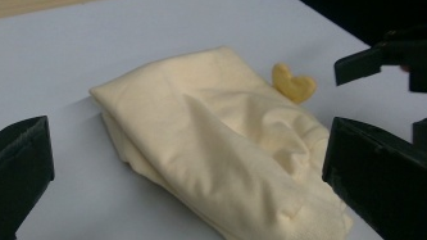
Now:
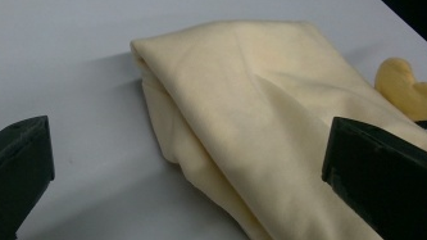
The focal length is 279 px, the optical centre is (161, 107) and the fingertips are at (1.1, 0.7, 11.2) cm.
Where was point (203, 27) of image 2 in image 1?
[137, 70]
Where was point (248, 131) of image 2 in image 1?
[167, 134]
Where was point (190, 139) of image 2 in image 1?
[131, 145]
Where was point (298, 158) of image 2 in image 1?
[203, 148]
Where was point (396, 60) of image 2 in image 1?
[280, 65]
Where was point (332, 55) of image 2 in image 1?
[242, 69]
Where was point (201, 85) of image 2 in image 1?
[134, 110]
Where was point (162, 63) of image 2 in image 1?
[107, 101]
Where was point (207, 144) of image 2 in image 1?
[139, 146]
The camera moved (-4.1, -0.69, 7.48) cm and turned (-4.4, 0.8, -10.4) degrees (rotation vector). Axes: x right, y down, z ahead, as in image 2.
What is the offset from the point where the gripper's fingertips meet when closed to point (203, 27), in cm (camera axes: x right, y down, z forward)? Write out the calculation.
Match in image 1: (137, 70)
Lens distortion: small
With the camera's turn undone = (137, 70) rotated by (4.4, -0.8, 10.4) degrees = (142, 44)
Disparity in x = 142 - 203 = -61 px
Pixels from centre = 142 - 161 = -19 px
Depth = (focal length * move right - pixels from centre * move ahead) / disparity = (279 * (-4.1) - (-19) * 7.48) / (-61) = (-1143.9 - (-142.12)) / (-61) = -1001.78 / (-61) = 16.4 cm
Right of the camera = (x - centre x) * depth / focal length = (203 - 161) * 16.4 / 279 = 2.5 cm
Down from the camera = (y - centre y) * depth / focal length = (27 - 107) * 16.4 / 279 = -4.7 cm
From the fingertips = (right, down, depth) - fingertips = (2.5, -4.7, 16.4) - (1.1, 0.7, 11.2) = (1.4, -5.4, 5.2) cm
Between the fingers? no
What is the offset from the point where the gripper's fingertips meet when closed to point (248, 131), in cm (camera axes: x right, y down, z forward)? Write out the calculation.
Match in image 1: (167, 134)
Lens distortion: small
With the camera's turn undone = (167, 134) rotated by (4.4, -0.8, 10.4) degrees = (160, 113)
Disparity in x = 160 - 248 = -88 px
Pixels from centre = 160 - 161 = -1 px
Depth = (focal length * move right - pixels from centre * move ahead) / disparity = (279 * (-4.1) - (-1) * 7.48) / (-88) = (-1143.9 - (-7.48)) / (-88) = -1136.42 / (-88) = 12.9 cm
Right of the camera = (x - centre x) * depth / focal length = (248 - 161) * 12.9 / 279 = 4.0 cm
Down from the camera = (y - centre y) * depth / focal length = (131 - 107) * 12.9 / 279 = 1.1 cm
From the fingertips = (right, down, depth) - fingertips = (4.0, 1.1, 12.9) - (1.1, 0.7, 11.2) = (2.9, 0.4, 1.7) cm
Between the fingers? maybe
